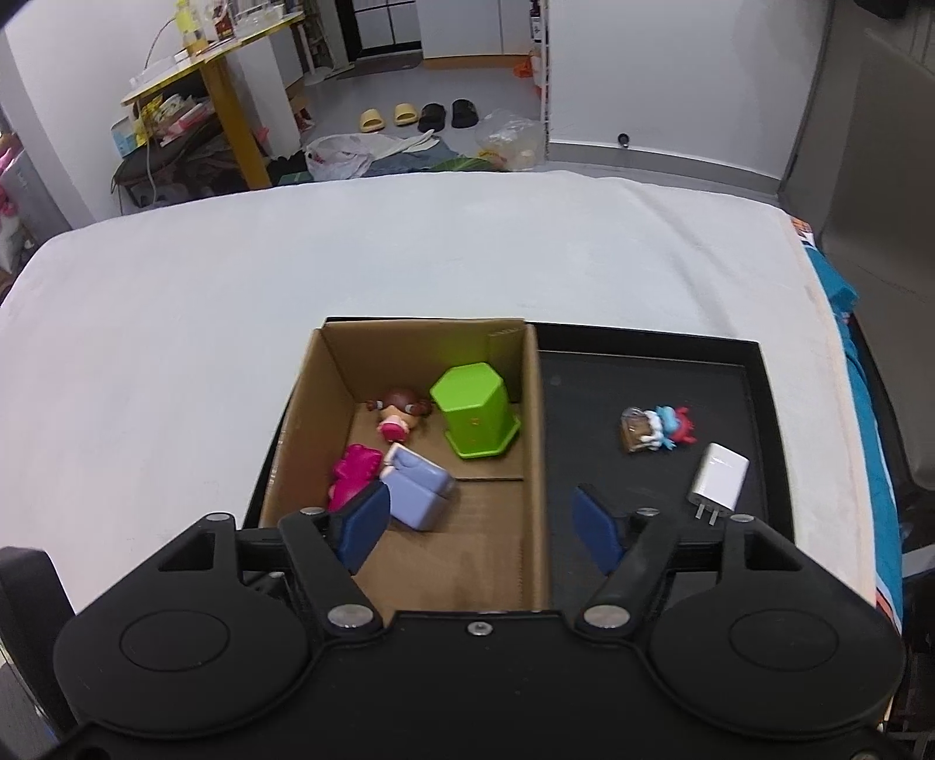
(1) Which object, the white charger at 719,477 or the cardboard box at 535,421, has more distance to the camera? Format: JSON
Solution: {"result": "white charger"}
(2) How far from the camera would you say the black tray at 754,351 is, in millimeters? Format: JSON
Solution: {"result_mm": 341}
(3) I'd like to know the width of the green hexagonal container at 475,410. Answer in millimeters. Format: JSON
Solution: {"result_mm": 48}
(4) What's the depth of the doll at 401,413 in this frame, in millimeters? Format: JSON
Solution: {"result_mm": 330}
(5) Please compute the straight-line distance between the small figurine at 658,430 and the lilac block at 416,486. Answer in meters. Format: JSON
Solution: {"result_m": 0.19}
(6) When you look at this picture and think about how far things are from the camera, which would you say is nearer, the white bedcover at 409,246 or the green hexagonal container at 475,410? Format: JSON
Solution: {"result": "green hexagonal container"}
